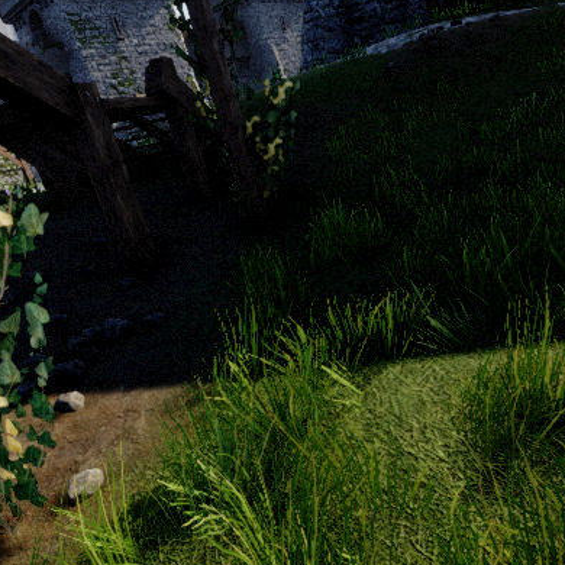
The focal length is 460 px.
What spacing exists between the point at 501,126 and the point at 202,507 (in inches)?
303

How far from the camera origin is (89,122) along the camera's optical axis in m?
6.10

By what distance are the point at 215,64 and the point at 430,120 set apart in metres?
4.65

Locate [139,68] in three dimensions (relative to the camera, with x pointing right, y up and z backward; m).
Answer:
(-11.74, 18.22, -40.40)

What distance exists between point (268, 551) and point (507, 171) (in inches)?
244

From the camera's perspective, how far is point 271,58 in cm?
4969

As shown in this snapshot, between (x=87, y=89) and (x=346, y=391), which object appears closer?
(x=346, y=391)

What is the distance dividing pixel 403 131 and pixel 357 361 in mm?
7393

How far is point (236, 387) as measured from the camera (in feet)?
10.7

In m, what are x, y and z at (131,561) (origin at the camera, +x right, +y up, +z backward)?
(-0.65, -1.23, -2.25)

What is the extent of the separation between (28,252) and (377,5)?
638 inches

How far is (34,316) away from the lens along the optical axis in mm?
2300

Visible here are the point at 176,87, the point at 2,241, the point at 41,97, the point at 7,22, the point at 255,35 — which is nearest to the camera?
the point at 2,241

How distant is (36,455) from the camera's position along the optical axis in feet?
8.35

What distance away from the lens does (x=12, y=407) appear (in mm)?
4079

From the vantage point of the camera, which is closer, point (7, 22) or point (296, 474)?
point (296, 474)

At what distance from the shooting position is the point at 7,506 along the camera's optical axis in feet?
9.73

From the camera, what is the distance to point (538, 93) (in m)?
8.29

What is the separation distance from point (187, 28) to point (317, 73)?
18.8 ft

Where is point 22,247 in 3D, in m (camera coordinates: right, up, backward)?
(-1.10, 0.16, -2.18)

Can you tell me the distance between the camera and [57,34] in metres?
38.1

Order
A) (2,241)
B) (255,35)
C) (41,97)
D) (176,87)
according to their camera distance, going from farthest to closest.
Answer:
(255,35) > (176,87) > (41,97) > (2,241)

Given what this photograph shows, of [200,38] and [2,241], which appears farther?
[200,38]
